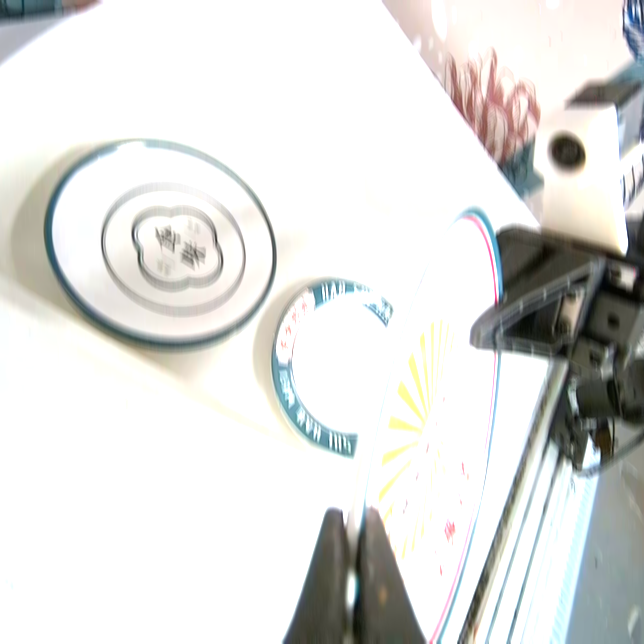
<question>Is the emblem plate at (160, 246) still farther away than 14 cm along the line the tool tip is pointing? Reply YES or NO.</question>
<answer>YES</answer>
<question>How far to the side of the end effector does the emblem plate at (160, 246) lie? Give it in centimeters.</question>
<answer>left: 16.3</answer>
